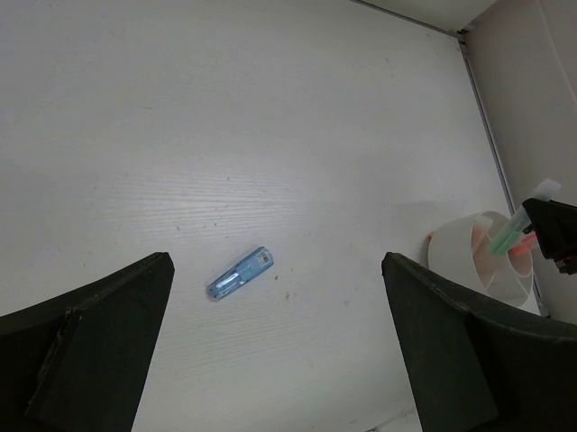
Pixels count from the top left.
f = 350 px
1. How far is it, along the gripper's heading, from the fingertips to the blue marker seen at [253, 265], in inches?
Approx. 5.4 in
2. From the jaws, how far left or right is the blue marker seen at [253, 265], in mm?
Left 37 mm
